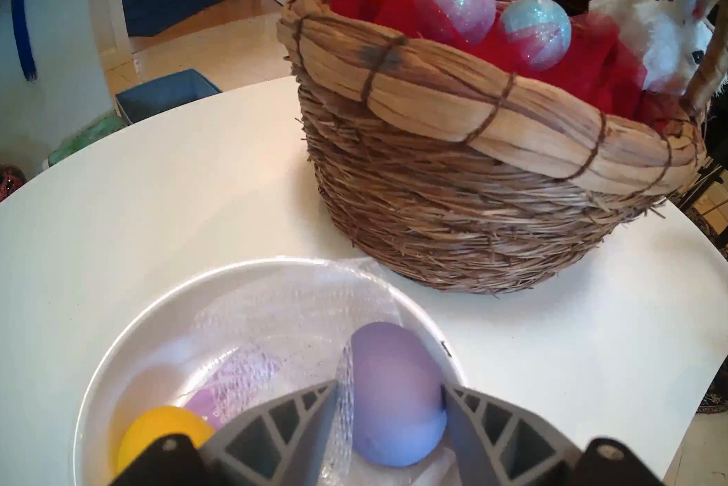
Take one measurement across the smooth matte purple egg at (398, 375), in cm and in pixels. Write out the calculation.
Real size ≈ 5.5 cm
Opposite edges: (397, 324), (401, 467)
Size in the image = √((401 − 397)² + (467 − 324)²) = 143 px
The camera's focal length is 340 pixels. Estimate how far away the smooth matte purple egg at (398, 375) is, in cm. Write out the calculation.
Depth = focal length × real size ÷ size in the image = 340 × 5.5 ÷ 143 = 13.1 cm
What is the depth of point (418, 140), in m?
0.121
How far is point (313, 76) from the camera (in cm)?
13.1
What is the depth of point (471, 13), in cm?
13.5
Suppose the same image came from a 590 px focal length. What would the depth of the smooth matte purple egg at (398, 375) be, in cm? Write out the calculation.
Depth = focal length × real size ÷ size in the image = 590 × 5.5 ÷ 143 = 22.7 cm
